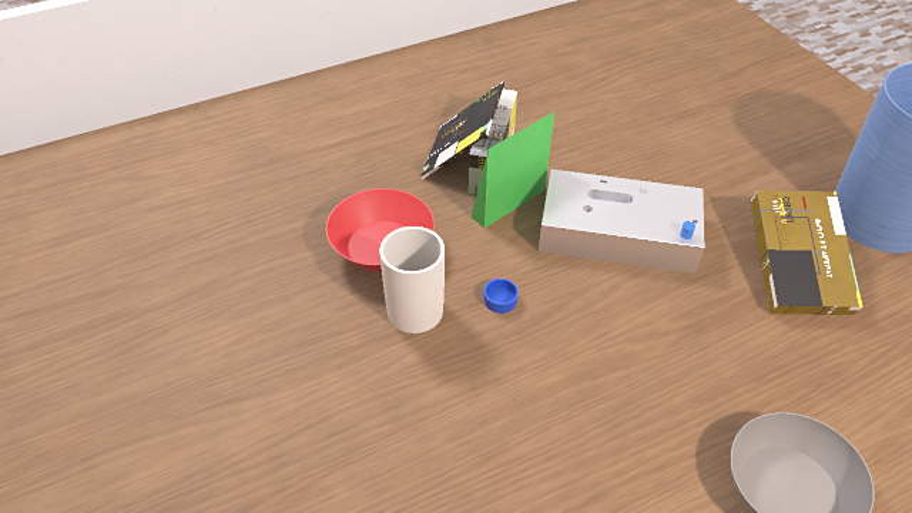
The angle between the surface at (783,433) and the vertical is 32°.
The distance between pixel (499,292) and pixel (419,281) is 13 centimeters.
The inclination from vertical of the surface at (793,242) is 74°.
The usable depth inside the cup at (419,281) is 9 centimeters.
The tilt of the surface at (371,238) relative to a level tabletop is 0°.
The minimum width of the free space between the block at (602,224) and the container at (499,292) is 7 centimeters.
